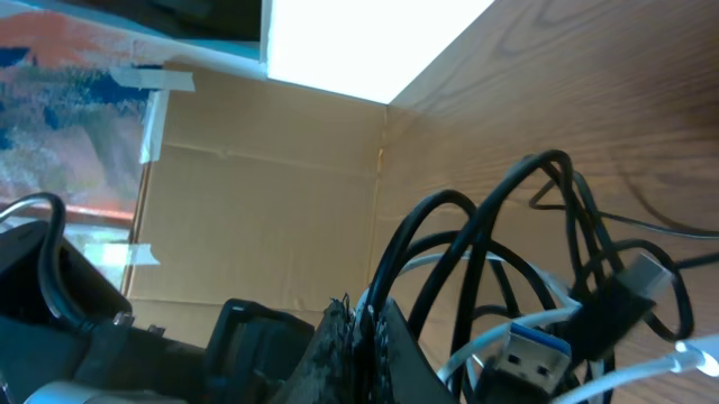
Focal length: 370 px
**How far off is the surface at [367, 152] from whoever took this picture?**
about 1.050 m

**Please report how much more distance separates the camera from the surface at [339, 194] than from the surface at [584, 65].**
about 0.616 m

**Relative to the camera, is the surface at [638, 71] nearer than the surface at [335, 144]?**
yes

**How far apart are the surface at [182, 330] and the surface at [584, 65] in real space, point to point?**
about 0.953 m

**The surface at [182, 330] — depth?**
about 0.882 m

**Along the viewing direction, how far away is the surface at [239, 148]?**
about 0.953 m

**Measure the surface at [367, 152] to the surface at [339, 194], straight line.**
about 0.150 m

